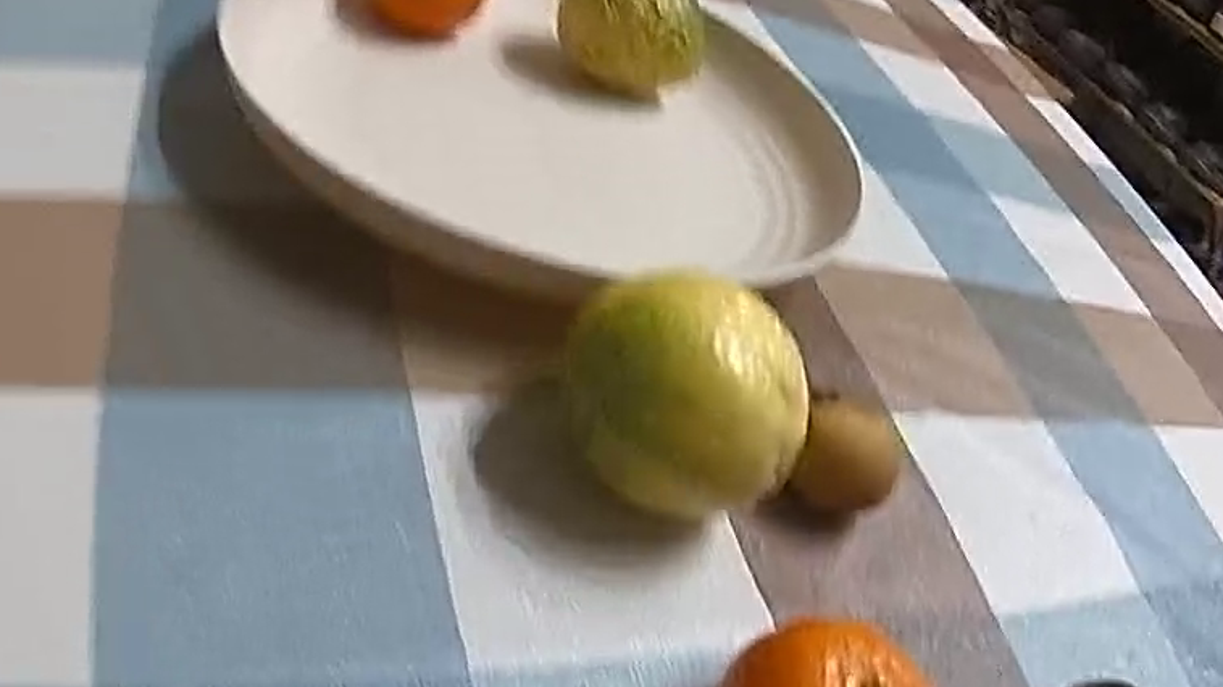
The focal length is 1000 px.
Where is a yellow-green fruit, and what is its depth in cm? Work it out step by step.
Location: (683, 379)
Edges: (660, 277), (713, 513)
Apparent span = sqrt((713 - 660)^2 + (513 - 277)^2) = 242 px
True span: about 4.7 cm
Distance from the camera = focal length * true span / apparent span = 1000 * 4.7 / 242 = 19.4 cm
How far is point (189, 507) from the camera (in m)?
0.175
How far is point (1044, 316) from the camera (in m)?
0.345
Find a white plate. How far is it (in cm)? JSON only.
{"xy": [476, 154], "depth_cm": 27.4}
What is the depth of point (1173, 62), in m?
1.561
